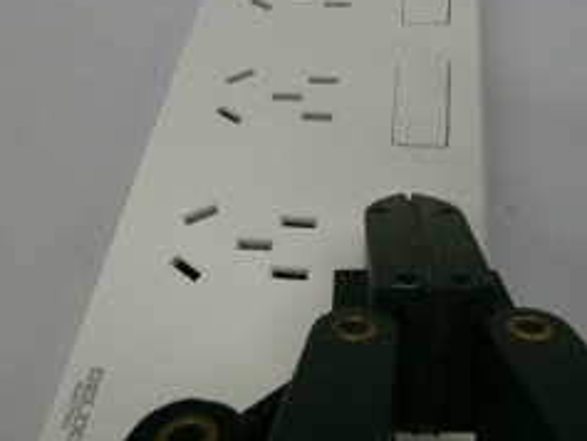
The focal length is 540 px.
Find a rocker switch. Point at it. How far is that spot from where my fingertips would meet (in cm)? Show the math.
Where the fingertips would meet: pixel (403, 236), depth ~ 11.2 cm
Rocker switch: pixel (422, 102), depth ~ 13.9 cm
Forward = object depth - fingertip depth = 13.9 - 11.2 = 2.7 cm
Right of the fingertips ~ 0.7 cm
Down from the fingertips ~ -3.3 cm
Distance = sqrt(forward**2 + right**2 + down**2) = sqrt(2.7**2 + 0.7**2 + (-3.3)**2) = 4.3 cm
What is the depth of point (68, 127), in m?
0.17
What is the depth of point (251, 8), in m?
0.16
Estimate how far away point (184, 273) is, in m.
0.12
